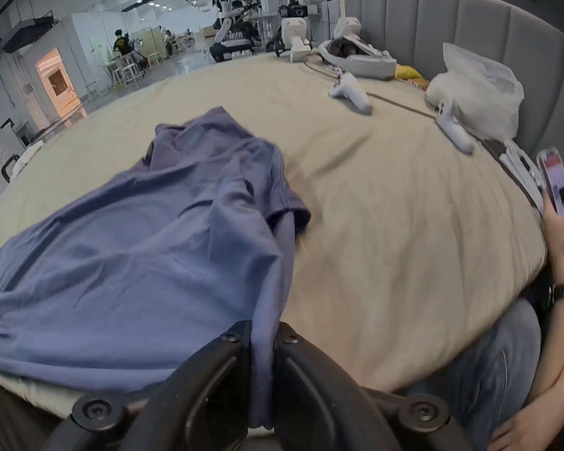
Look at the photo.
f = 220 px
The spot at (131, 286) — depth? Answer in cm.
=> 16 centimeters
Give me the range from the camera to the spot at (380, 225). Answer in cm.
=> 20 centimeters
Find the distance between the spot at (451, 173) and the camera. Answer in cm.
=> 25 centimeters
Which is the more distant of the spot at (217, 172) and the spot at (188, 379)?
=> the spot at (217, 172)
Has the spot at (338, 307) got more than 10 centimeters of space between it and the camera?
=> yes
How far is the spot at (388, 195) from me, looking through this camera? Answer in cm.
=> 23 centimeters
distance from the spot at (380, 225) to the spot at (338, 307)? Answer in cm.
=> 9 centimeters
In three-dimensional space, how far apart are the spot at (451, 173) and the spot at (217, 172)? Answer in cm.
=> 31 centimeters
